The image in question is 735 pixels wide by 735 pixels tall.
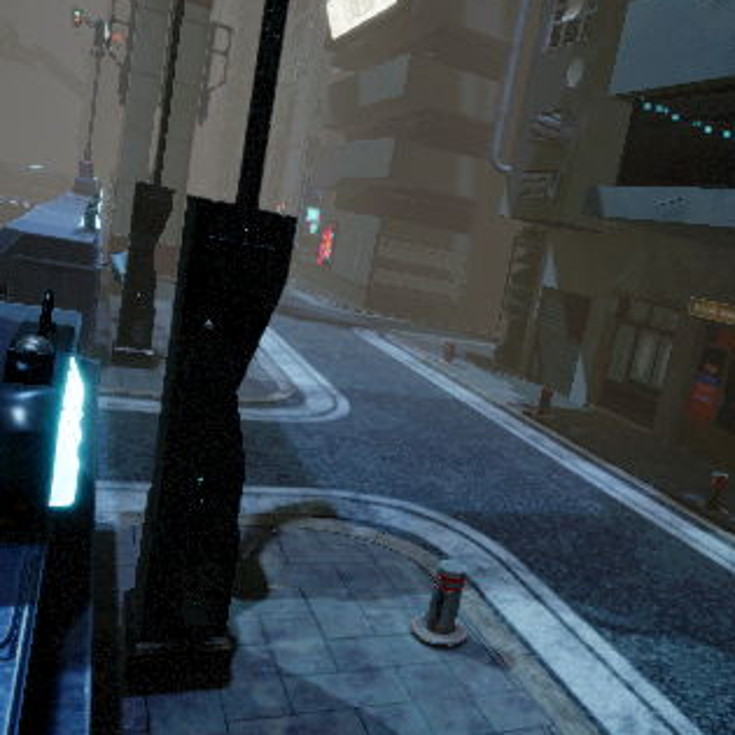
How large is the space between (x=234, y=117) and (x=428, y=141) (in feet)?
144

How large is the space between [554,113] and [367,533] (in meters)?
11.7

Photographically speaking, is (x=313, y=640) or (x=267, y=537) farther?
(x=267, y=537)

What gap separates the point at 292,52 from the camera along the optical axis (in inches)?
2396

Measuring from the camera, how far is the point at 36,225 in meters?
13.4

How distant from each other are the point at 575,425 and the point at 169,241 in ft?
58.6

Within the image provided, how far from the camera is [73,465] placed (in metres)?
2.42

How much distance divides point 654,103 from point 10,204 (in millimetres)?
54416

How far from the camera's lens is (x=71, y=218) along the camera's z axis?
17.0 meters

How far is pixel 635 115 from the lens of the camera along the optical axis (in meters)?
11.9

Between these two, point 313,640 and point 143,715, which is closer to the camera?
point 143,715

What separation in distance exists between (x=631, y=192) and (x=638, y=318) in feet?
16.5

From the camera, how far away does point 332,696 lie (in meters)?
5.04

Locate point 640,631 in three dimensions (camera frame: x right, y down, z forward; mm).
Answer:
(2517, 2424, 6487)

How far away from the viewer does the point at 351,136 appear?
126 ft

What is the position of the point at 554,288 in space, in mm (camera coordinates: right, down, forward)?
(4832, -2014, 18555)

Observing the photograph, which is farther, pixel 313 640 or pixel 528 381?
pixel 528 381

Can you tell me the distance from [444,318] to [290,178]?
30.2 m

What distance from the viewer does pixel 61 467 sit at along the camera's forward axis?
2398mm

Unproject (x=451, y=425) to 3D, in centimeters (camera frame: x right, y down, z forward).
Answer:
(155, 104, 1308)

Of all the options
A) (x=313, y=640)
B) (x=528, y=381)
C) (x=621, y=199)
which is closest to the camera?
(x=313, y=640)

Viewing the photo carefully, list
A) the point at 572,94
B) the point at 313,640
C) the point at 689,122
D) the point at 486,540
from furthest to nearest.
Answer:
the point at 572,94, the point at 689,122, the point at 486,540, the point at 313,640

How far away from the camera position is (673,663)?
5.99 m
